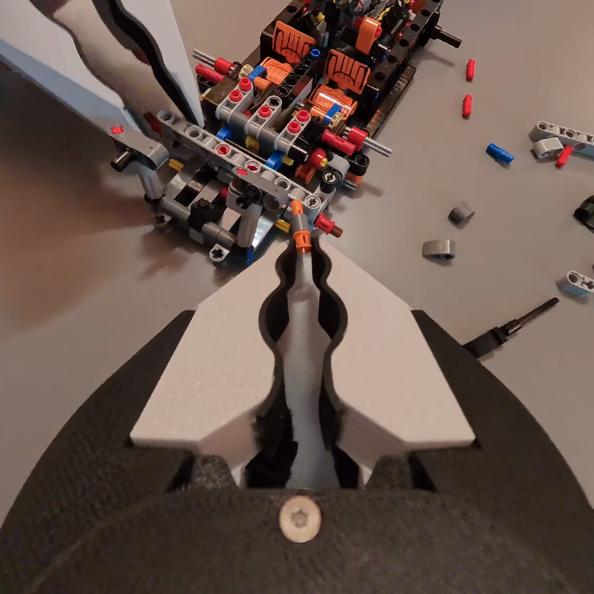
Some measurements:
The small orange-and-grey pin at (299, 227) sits 14 cm from the camera.
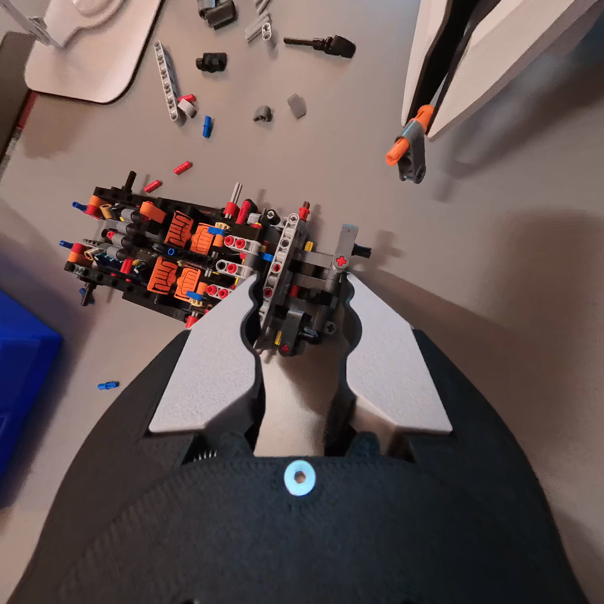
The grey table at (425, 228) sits 16 cm from the camera.
